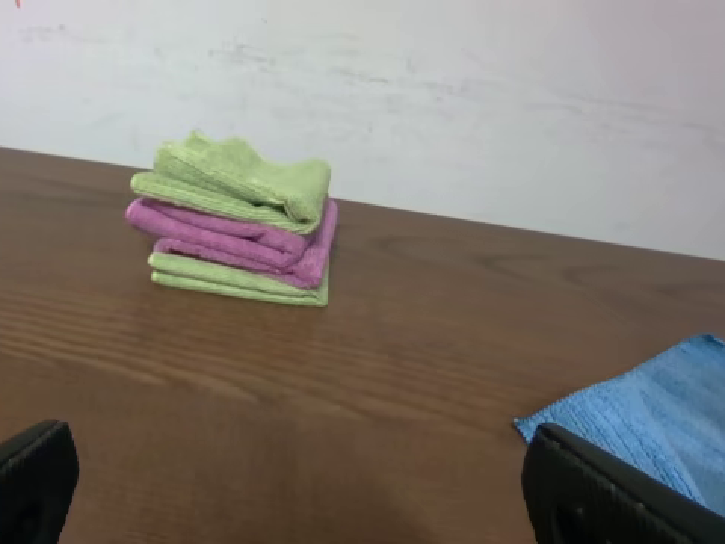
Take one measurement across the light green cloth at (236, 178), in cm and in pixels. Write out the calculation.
Physical span ~ 14.0 cm
Edge pixels: (156, 159), (323, 200)
Span in pixels = sqrt((323 - 156)**2 + (200 - 159)**2) = 172 px
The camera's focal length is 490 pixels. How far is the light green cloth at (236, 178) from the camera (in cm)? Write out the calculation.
Depth = focal length * physical span / span in pixels = 490 * 14.0 / 172 = 39.9 cm
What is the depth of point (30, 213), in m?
0.507
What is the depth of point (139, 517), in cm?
24.9
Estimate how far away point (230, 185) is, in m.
0.390
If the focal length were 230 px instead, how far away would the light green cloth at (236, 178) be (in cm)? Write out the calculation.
Depth = focal length * physical span / span in pixels = 230 * 14.0 / 172 = 18.7 cm
